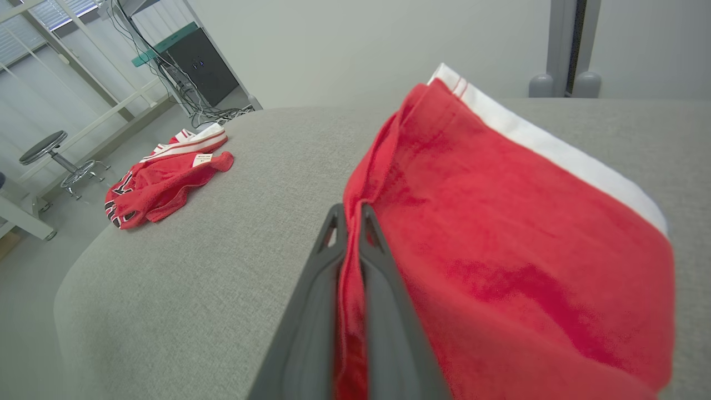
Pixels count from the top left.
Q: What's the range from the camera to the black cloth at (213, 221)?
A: no black cloth visible
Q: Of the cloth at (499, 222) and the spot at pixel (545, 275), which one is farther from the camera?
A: the cloth at (499, 222)
